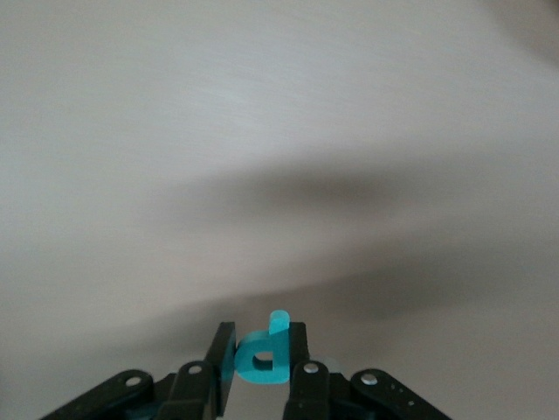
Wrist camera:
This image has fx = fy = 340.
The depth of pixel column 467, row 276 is 18.8 cm.
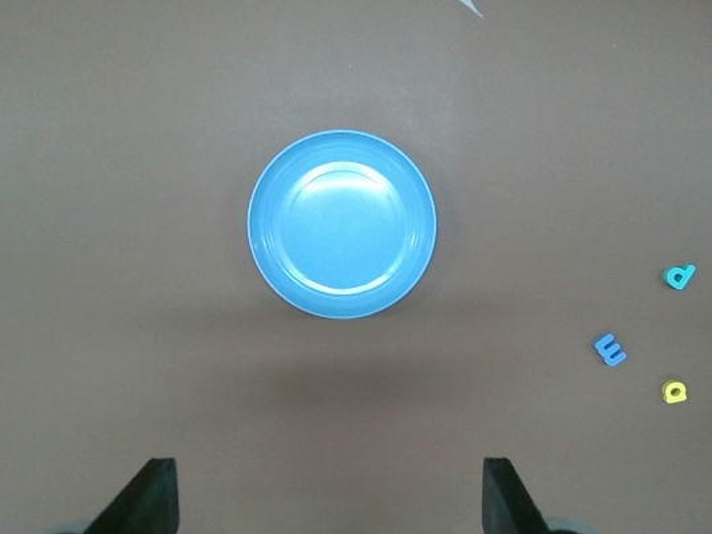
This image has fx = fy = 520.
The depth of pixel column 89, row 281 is 57.3 cm.
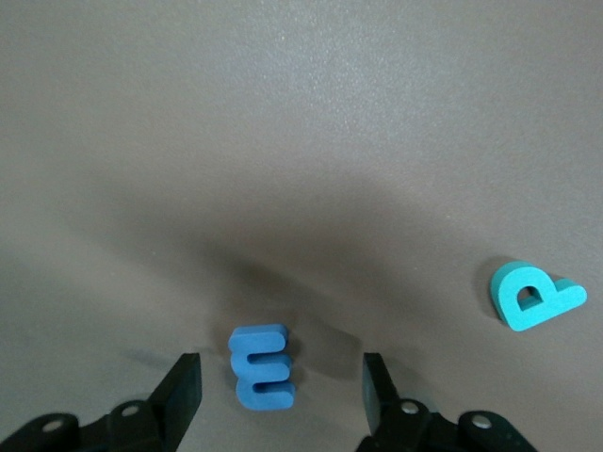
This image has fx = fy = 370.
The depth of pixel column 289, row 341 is 15.5 cm.
